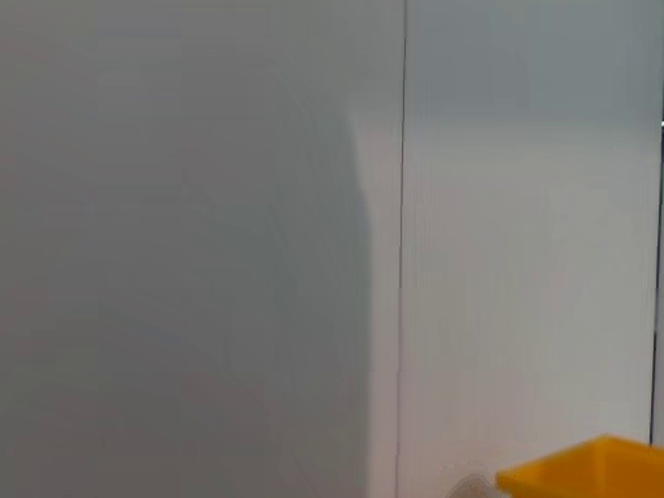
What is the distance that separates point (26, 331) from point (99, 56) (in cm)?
13.3

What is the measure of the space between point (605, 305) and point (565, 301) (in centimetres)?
7.5

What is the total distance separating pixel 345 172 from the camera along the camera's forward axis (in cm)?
49.4

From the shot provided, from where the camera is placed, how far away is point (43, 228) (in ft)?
1.204

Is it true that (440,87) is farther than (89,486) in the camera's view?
Yes

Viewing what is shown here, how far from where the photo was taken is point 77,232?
37.8 centimetres

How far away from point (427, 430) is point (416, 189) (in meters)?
0.172

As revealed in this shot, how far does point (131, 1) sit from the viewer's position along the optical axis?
1.289ft

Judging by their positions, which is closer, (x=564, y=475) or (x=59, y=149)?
(x=59, y=149)

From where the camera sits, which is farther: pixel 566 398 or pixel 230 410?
pixel 566 398

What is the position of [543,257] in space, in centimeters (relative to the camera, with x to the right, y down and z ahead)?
(17.5, 0.7, 65.7)

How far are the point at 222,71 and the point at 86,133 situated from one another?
8.6 cm

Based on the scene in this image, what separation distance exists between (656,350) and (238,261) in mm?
543

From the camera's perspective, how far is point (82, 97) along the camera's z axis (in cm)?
37.7

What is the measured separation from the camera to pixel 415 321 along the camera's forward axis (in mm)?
546

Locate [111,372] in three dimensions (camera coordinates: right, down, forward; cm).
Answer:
(-10.9, 6.1, 39.3)

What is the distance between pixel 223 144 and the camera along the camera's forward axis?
43.2 cm

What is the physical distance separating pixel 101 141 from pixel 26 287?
0.077 m

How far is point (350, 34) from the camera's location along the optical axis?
0.494 meters

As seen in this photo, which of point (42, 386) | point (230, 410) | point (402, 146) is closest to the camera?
point (42, 386)

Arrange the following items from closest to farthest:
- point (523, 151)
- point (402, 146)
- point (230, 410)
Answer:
point (230, 410) → point (402, 146) → point (523, 151)

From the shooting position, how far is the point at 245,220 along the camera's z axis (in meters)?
0.444

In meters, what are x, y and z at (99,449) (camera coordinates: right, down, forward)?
(-0.114, 0.098, 0.390)
